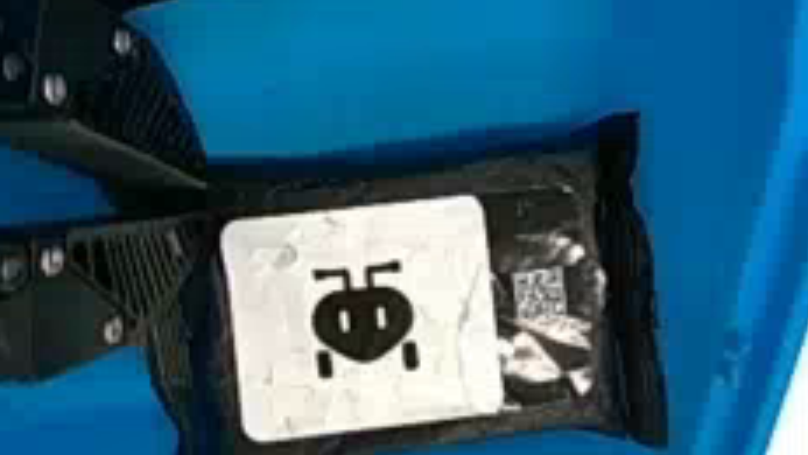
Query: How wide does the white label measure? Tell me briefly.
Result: I'd put it at 6 centimeters.
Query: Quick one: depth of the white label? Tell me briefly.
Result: 19 centimeters.
